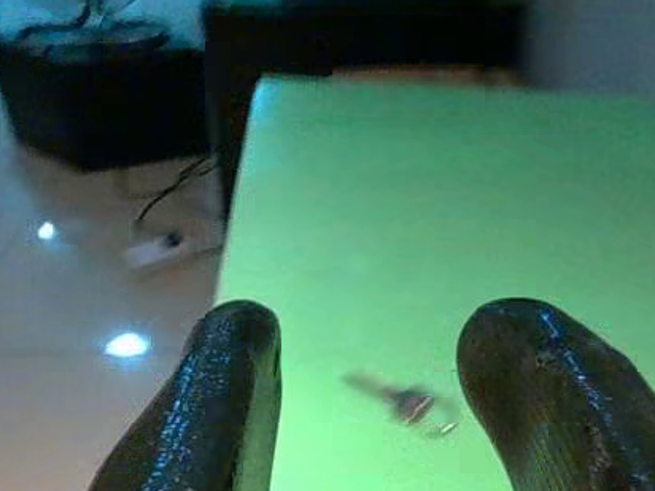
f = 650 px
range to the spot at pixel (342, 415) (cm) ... 35.3
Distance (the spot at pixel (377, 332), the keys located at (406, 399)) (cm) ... 5.8
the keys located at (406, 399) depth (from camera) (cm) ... 36.2
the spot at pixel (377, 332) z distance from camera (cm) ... 40.9
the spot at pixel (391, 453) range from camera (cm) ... 33.3
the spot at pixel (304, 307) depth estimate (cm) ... 43.0
